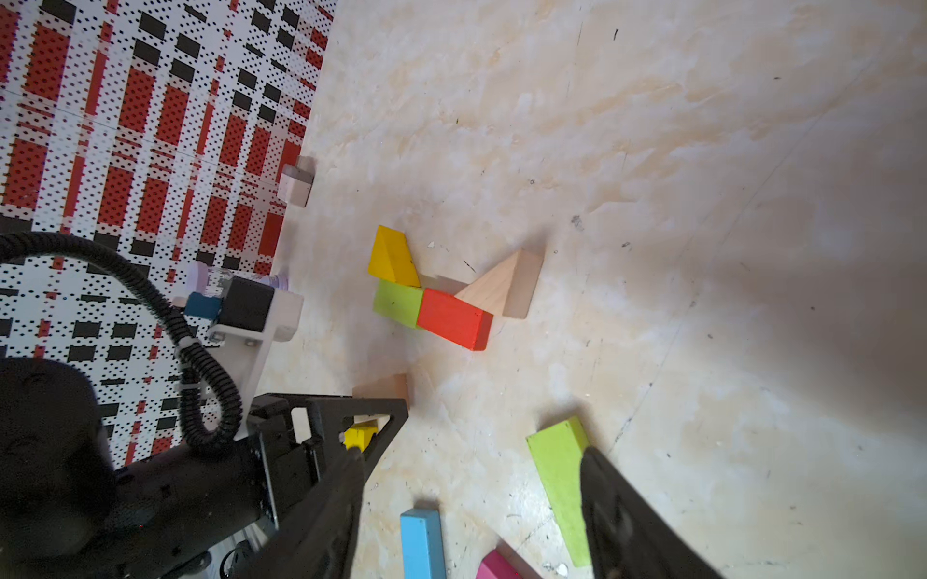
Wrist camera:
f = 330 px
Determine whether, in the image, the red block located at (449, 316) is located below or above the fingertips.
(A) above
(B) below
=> (A)
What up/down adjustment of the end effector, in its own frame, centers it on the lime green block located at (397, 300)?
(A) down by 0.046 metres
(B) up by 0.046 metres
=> (A)
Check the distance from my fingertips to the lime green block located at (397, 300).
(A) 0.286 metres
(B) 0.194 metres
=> (B)
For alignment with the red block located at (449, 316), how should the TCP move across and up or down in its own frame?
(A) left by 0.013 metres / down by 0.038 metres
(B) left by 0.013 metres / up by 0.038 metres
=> (A)
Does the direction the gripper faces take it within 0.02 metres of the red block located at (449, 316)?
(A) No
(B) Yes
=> (A)
